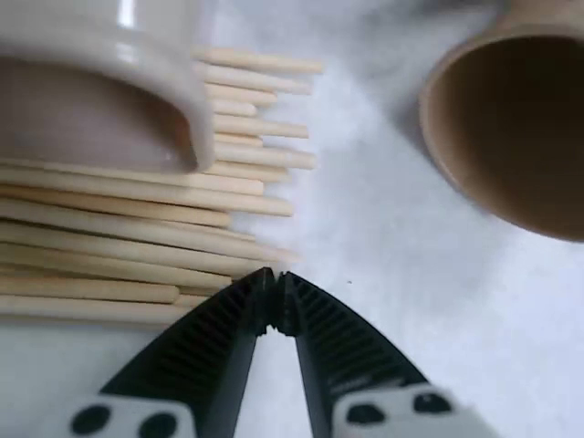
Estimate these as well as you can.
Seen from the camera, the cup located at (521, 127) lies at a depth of 17cm.
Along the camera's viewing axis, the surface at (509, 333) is 17cm out.
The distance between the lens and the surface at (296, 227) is 16cm.
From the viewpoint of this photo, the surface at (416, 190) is 17cm away.
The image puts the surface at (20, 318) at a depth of 14cm.
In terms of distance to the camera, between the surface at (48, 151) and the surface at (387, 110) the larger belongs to the surface at (387, 110).
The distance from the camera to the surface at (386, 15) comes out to 17cm.
